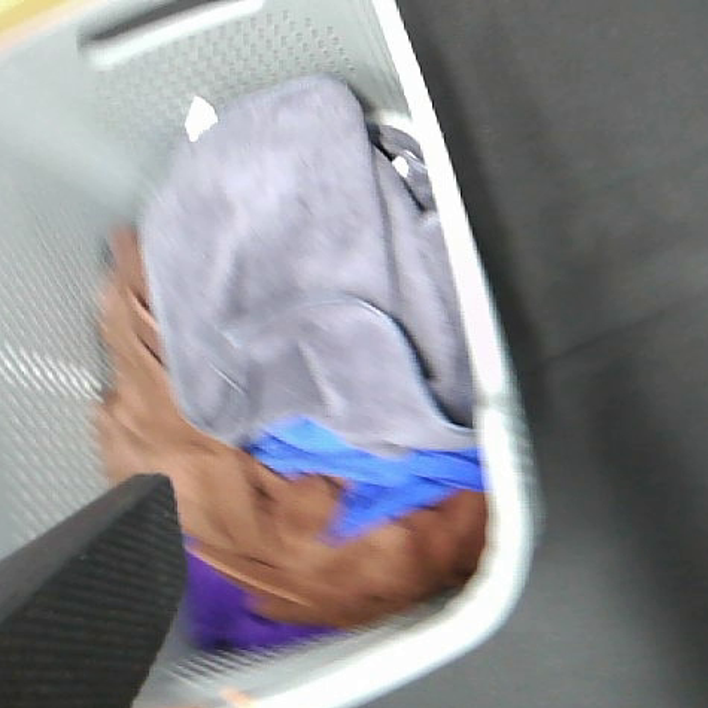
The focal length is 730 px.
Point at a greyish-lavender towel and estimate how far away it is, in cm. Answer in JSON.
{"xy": [304, 301], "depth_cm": 43.0}
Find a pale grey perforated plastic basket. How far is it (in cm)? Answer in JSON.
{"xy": [88, 103], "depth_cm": 47.8}
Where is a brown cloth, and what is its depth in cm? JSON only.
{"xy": [254, 522], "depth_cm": 43.2}
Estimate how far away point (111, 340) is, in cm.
47.1
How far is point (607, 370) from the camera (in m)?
0.470
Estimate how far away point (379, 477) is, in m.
0.416
